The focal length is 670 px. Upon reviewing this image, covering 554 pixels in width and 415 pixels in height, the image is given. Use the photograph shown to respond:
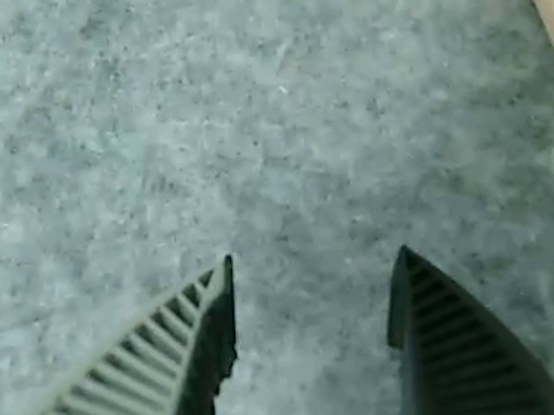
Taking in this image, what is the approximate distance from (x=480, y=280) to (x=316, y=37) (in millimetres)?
64

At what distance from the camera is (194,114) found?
0.153 m

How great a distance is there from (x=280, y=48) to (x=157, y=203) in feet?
0.148

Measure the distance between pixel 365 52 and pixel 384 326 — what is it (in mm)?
60

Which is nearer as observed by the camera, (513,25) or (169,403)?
(169,403)

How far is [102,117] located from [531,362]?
0.107m

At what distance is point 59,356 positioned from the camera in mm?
155

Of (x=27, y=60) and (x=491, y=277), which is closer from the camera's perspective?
(x=491, y=277)

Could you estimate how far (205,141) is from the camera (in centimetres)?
15.3

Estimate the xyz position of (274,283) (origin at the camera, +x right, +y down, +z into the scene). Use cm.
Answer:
(0.0, 1.7, 14.8)

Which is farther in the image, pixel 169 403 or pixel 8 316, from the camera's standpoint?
pixel 8 316

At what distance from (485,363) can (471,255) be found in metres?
0.048

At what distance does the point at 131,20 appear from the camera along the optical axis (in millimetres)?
157

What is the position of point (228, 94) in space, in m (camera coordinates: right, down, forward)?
(-0.011, -0.026, 0.152)

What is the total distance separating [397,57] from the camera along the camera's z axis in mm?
146

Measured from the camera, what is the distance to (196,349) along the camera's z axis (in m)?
0.102

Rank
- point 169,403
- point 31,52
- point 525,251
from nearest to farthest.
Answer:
point 169,403, point 525,251, point 31,52

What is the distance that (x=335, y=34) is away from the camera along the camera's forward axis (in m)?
0.148

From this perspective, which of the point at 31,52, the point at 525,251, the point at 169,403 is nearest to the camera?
the point at 169,403

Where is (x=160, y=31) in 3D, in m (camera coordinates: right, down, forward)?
(-0.027, -0.041, 0.156)

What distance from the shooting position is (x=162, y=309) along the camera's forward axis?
0.110 meters

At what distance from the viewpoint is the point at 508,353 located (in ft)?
0.321
